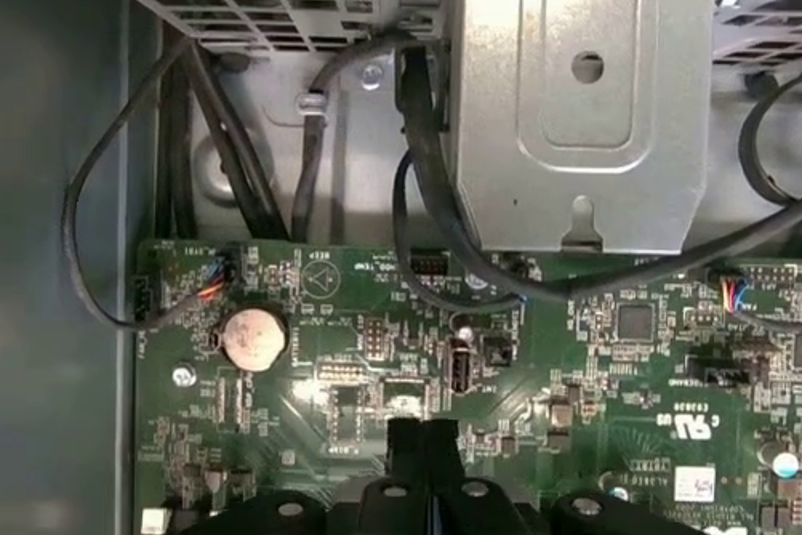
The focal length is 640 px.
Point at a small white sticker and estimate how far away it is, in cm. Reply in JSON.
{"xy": [695, 481], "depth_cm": 20.6}
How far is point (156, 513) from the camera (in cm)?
19.1
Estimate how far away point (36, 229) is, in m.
0.150
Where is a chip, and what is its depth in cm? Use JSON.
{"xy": [634, 321], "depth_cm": 20.5}
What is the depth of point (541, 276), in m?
0.206
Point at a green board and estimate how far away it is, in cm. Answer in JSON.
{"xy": [602, 393], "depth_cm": 20.6}
